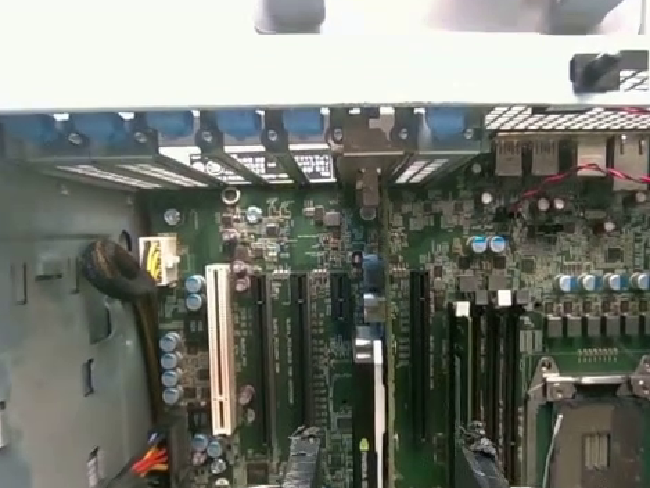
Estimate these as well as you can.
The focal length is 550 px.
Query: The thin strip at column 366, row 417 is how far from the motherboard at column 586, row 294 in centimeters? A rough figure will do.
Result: 14 centimetres
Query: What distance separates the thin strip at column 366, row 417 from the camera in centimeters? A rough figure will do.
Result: 21 centimetres
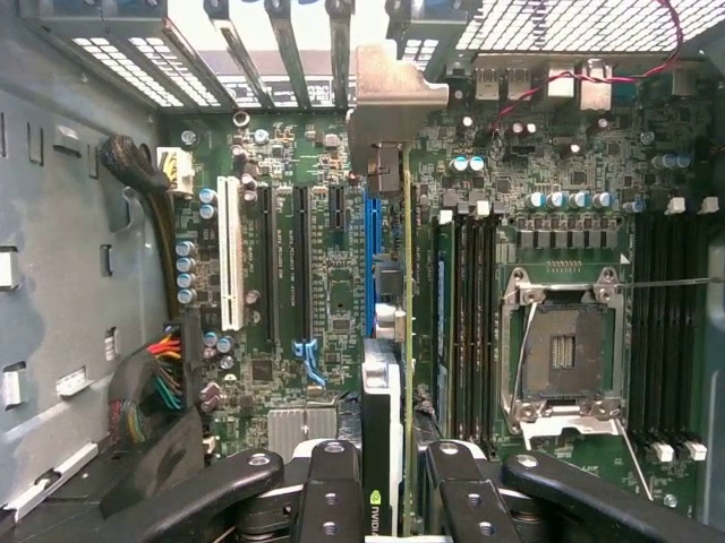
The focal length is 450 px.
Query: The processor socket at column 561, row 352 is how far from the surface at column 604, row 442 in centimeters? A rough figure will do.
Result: 7 centimetres
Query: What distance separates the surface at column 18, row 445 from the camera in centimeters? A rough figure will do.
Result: 15 centimetres
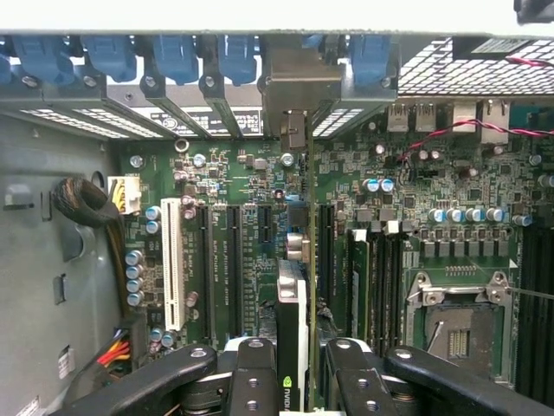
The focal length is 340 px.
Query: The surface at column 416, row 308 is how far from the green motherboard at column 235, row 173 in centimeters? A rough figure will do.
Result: 16 centimetres
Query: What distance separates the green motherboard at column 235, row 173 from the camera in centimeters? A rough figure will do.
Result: 23 centimetres
